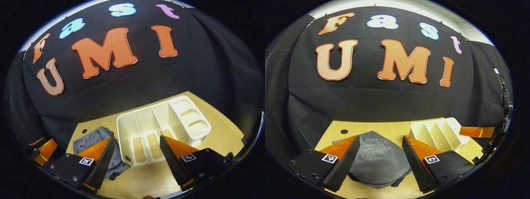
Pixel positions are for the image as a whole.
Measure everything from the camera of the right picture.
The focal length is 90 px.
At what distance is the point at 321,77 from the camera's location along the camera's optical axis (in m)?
0.42

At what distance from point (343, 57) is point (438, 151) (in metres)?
0.62

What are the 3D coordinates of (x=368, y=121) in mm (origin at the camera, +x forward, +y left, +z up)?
(665, 229, -206)

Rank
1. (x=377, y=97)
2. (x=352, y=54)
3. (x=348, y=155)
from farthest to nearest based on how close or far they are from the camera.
(x=377, y=97)
(x=352, y=54)
(x=348, y=155)

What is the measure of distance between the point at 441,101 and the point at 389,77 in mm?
533

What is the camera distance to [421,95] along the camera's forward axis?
66.2 centimetres

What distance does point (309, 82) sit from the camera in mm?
396

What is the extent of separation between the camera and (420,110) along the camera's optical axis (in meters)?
0.73

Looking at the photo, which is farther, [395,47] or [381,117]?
[381,117]

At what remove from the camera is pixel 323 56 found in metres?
0.36

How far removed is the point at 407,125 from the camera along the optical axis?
0.68 metres

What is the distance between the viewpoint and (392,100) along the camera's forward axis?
0.63 meters

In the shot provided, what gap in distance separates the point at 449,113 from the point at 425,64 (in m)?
0.66

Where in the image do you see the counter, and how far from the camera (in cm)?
(380,128), 61.3 cm

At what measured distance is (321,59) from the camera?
366 mm

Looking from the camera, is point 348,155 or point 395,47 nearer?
point 348,155

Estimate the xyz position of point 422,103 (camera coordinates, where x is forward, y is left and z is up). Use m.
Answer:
(0.698, -0.202, -0.033)

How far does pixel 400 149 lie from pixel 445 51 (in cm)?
82.6
